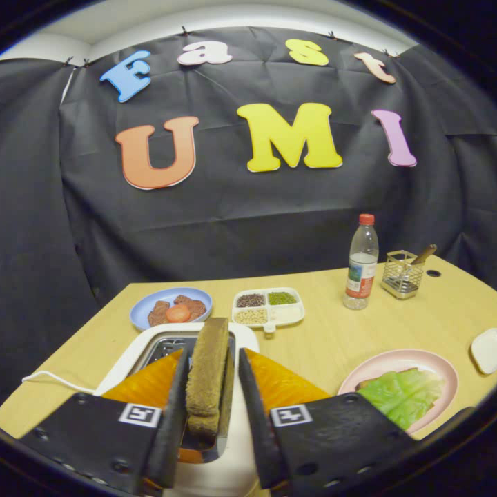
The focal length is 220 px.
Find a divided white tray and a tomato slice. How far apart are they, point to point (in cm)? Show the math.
Divided white tray: pixel (288, 314), depth ≈ 44.0 cm
Tomato slice: pixel (177, 313), depth ≈ 48.7 cm
Gap in the image plane ≈ 24.3 cm
Depth gap = 48.7 - 44.0 = 4.7 cm
Distance = sqrt(gap in the image plane^2 + depth gap^2) = sqrt(24.3^2 + 4.7^2) = 24.8 cm
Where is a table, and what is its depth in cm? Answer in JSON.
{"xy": [340, 331], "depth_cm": 36.7}
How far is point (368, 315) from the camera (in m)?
0.388
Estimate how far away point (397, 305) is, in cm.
38.5
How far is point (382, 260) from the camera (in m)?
0.765
